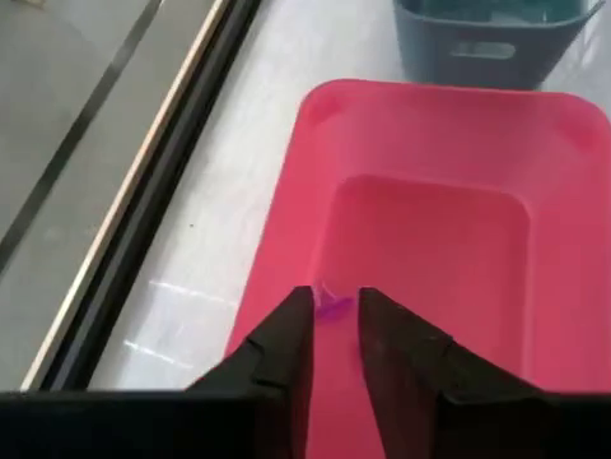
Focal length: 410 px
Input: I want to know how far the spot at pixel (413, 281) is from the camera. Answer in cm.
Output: About 21.3 centimetres.
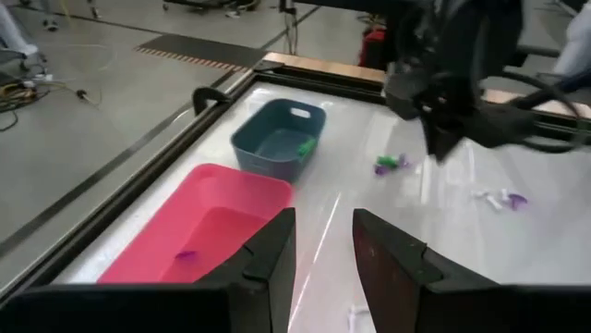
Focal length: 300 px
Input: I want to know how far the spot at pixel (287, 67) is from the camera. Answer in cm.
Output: About 71.0 centimetres.
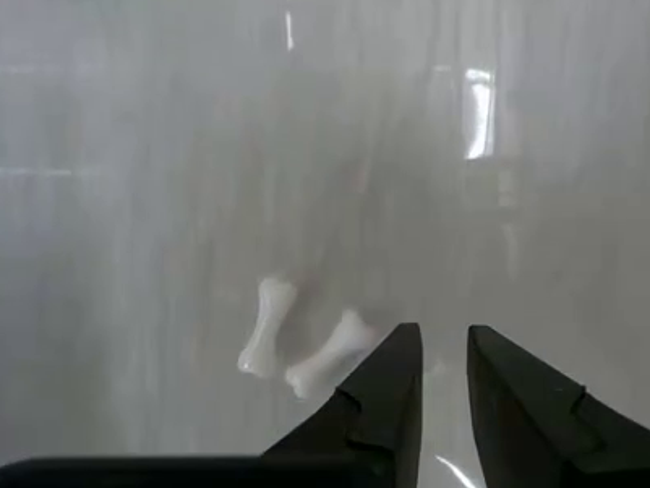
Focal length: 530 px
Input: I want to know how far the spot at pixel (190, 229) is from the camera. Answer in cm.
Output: About 13.4 centimetres.
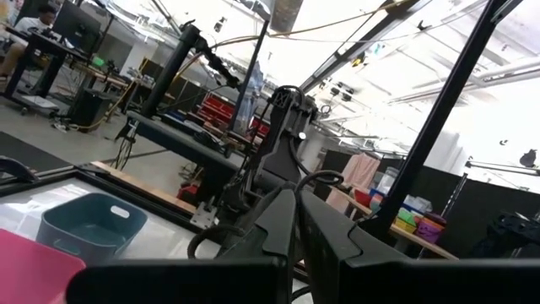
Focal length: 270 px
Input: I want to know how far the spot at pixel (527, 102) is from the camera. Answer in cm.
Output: About 312.6 centimetres.
